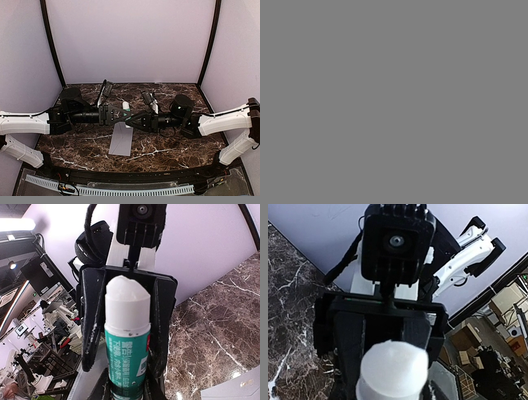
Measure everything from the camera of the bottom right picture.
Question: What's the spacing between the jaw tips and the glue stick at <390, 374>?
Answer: 1.5 in.

